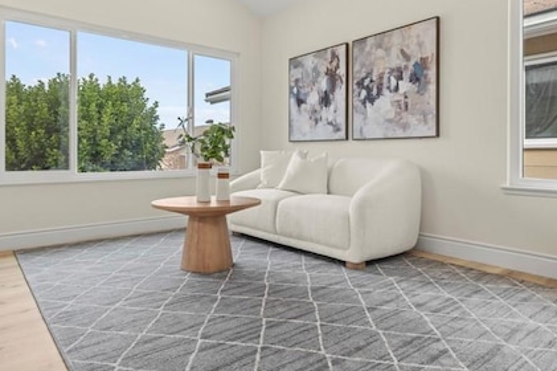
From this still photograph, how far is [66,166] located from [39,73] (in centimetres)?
88

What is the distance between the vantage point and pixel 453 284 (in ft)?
8.51

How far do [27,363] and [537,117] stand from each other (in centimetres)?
333

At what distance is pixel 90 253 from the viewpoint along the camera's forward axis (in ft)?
11.0

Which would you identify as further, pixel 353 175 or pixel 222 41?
pixel 222 41

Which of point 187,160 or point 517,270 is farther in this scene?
point 187,160

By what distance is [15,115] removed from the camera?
11.5 ft

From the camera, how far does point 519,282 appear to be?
2618 millimetres

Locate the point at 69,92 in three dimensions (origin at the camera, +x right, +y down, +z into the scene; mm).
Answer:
(-1993, -895, 3769)

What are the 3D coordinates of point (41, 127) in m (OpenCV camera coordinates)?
(-2.17, -0.53, 3.65)

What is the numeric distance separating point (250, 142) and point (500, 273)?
10.4ft

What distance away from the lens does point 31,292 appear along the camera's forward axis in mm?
2472

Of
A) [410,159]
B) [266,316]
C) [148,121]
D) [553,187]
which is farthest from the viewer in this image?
[148,121]

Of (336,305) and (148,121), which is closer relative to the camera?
(336,305)

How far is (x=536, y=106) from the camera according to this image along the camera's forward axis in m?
2.87

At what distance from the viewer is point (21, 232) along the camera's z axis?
3536 mm

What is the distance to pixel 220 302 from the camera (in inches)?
89.3

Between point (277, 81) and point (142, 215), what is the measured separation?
2.24 metres

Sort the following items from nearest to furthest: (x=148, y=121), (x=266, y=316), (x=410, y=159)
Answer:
(x=266, y=316) < (x=410, y=159) < (x=148, y=121)

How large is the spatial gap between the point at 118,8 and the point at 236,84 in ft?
5.23

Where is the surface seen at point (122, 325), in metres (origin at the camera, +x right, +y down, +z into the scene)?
(-0.75, 0.66, 1.98)

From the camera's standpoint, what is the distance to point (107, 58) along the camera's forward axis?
4.01 m

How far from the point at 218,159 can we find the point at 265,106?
2507 millimetres
